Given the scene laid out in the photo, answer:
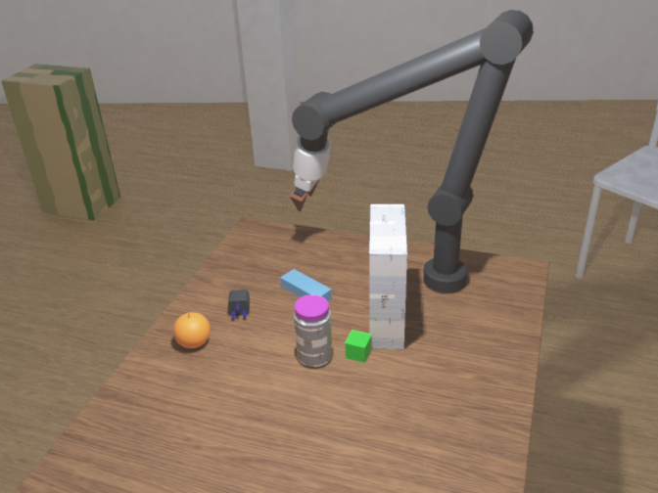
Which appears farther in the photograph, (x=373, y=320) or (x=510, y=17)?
(x=373, y=320)

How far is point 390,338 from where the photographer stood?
1195mm

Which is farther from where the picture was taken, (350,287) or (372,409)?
(350,287)

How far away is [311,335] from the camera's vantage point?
1.129 meters

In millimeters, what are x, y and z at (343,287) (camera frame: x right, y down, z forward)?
(29, 83, 1366)

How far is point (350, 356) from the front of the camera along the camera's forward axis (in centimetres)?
118.7

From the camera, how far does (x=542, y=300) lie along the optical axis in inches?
51.46

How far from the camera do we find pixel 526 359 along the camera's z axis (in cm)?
117.5

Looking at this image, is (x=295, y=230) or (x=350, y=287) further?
(x=295, y=230)

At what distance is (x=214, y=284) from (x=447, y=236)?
0.484m

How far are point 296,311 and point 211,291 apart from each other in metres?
0.307

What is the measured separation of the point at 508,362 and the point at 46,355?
193.0 cm

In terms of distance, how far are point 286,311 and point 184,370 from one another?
0.759ft

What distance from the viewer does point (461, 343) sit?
121.4 cm

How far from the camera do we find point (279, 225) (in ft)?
5.156

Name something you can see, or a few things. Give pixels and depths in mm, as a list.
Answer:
- charger (239,303): 1285 mm
- box (388,276): 1118 mm
- jar (312,331): 1124 mm
- cube (357,346): 1166 mm

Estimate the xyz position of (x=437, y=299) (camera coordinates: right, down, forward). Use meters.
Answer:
(0.212, 0.105, 1.321)

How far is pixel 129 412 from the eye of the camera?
110.5 cm
